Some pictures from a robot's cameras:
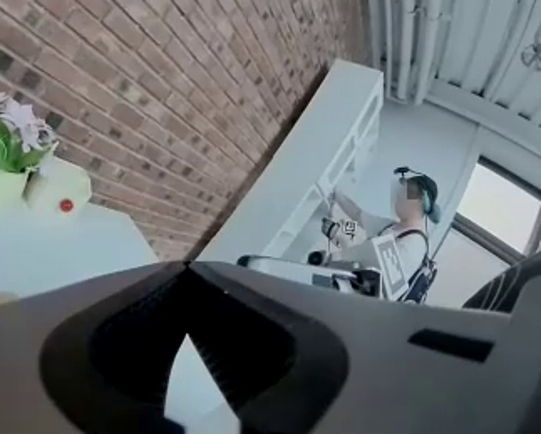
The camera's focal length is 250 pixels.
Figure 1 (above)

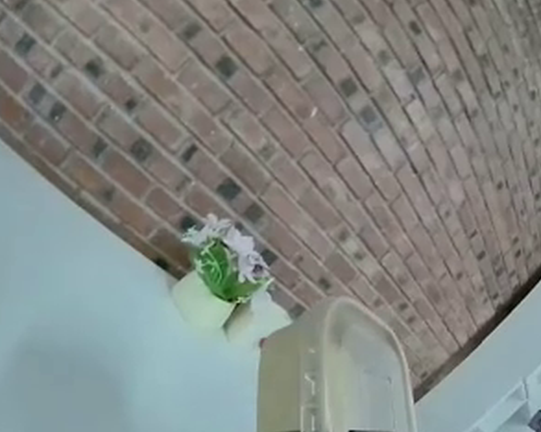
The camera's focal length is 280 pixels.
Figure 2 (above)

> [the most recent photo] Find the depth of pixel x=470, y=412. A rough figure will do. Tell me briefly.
0.69 meters, roughly.
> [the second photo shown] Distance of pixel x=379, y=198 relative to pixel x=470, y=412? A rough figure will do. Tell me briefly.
~0.89 meters
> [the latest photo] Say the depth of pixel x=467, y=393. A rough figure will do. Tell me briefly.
Approximately 0.74 meters.
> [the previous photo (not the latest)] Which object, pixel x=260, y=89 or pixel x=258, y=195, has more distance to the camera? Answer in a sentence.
The farther one is pixel x=258, y=195.
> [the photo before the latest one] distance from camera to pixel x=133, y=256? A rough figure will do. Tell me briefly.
Roughly 0.60 meters.
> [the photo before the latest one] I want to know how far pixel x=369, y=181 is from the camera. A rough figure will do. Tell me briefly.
Looks like 2.24 meters.
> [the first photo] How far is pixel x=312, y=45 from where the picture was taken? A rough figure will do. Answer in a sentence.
I'd say 1.06 meters.
